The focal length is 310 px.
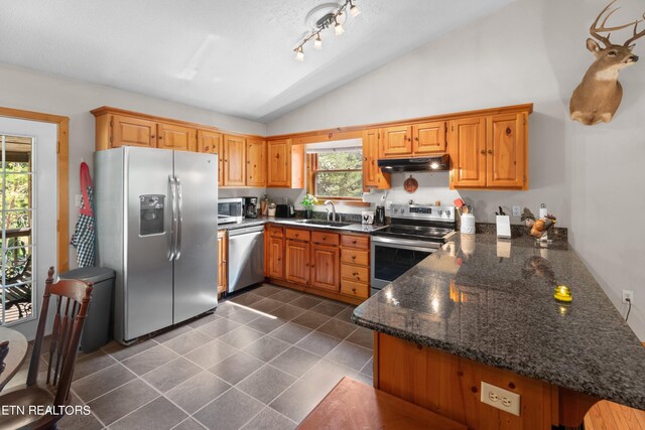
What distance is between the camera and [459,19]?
3.28 meters

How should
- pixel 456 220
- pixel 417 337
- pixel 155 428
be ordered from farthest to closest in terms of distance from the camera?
pixel 456 220, pixel 155 428, pixel 417 337

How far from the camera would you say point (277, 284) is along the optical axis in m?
4.46

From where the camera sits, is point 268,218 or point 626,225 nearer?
point 626,225

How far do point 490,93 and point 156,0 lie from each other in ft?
10.4

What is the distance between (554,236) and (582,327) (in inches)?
92.6

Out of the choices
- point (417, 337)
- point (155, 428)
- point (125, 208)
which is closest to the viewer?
point (417, 337)

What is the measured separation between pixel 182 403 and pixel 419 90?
12.5 feet

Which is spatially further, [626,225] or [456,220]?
[456,220]

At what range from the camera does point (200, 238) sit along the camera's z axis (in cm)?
332

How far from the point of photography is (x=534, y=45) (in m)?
3.06

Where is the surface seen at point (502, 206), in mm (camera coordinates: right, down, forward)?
(1895, -85, 3273)

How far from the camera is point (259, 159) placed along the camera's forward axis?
479cm

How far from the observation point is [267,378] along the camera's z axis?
91.4 inches

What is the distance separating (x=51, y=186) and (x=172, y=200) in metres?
1.11

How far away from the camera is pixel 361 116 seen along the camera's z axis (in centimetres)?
417

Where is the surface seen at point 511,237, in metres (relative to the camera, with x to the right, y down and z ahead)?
(1.89, 0.22, 3.10)

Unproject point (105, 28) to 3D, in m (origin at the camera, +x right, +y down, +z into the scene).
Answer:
(-1.72, -1.48, 2.47)

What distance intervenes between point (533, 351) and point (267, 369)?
6.60 ft

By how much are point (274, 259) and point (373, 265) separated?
4.93 feet

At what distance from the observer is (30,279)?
9.44 feet

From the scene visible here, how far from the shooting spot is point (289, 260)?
4223 mm

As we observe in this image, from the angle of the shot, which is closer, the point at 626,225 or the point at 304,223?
the point at 626,225
